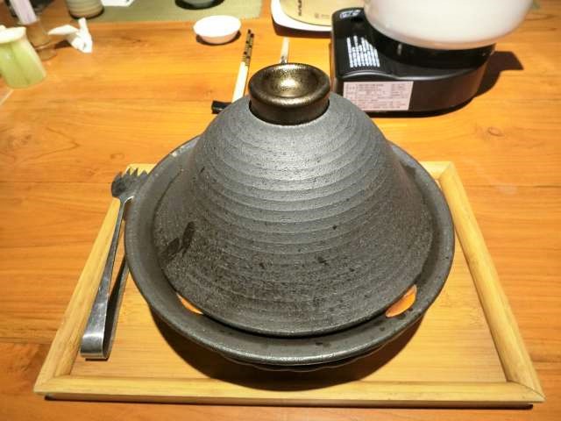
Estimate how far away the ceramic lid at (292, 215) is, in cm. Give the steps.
Endpoints: (200, 134), (383, 309)
Real span ~ 18.7 cm
Span in pixels = sqrt((383 - 200)**2 + (309 - 134)**2) = 253 px
Focal length ~ 400 px
Distance from the camera = focal length * real span / span in pixels = 400 * 18.7 / 253 = 29.6 cm
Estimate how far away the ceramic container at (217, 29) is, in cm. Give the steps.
Endpoints: (193, 28), (240, 28)
Real span ~ 8.6 cm
Span in pixels = 240 - 193 = 47 px
Distance from the camera = focal length * real span / span in pixels = 400 * 8.6 / 47 = 73.2 cm
